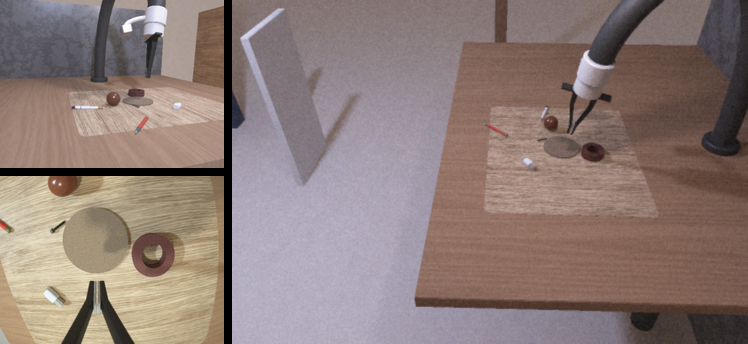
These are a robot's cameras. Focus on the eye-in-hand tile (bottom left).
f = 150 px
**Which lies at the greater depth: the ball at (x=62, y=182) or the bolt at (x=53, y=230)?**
The bolt.

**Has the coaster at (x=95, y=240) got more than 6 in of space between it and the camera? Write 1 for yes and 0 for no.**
1

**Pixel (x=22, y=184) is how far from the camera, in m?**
0.187 m.

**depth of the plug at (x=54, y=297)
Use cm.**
22.3 cm.

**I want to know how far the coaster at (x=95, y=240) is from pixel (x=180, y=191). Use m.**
0.139 m.

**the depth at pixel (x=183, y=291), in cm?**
21.7 cm.

